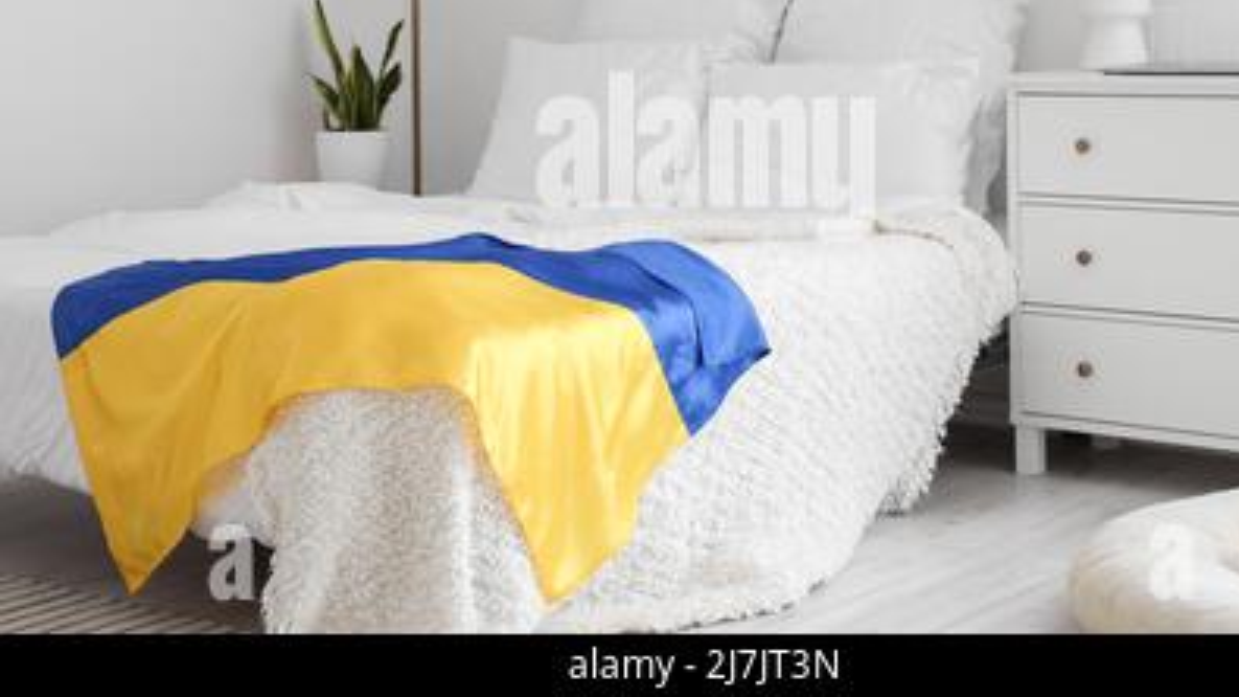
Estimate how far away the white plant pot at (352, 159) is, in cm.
533.2
